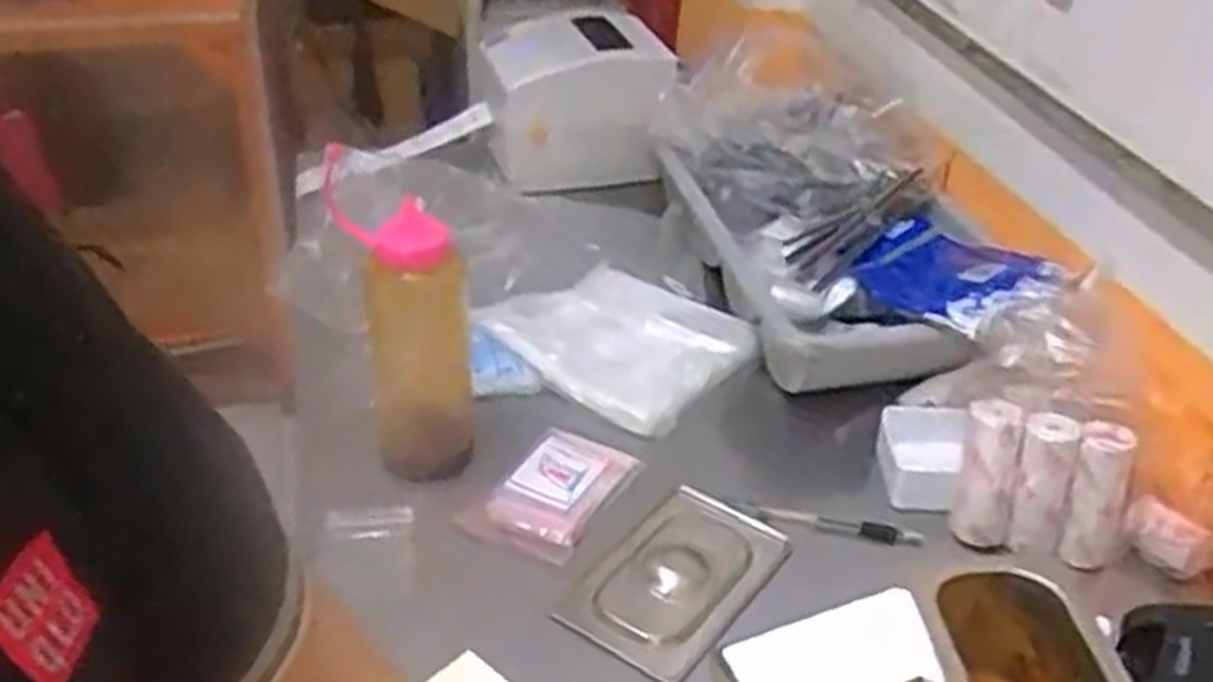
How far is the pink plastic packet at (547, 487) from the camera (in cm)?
92.9
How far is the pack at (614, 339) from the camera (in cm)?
111.6
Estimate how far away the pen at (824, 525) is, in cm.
92.2
